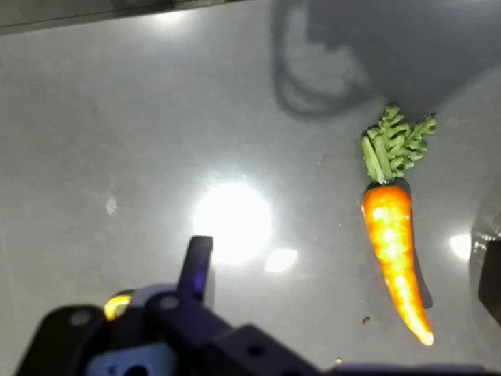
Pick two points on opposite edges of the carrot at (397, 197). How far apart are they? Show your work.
True span ≈ 17.8 cm
Endpoints: (397, 309), (398, 107)
Span in pixels = √((398 − 397)² + (309 − 107)²) = 202 px
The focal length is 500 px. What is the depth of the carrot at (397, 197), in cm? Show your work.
Depth = focal length × true span / span in pixels = 500 × 17.8 / 202 = 44.1 cm
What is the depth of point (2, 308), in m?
0.521
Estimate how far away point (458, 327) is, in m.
0.484
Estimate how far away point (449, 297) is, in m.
0.479
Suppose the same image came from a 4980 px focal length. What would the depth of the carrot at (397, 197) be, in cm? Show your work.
Depth = focal length × true span / span in pixels = 4980 × 17.8 / 202 = 438.8 cm
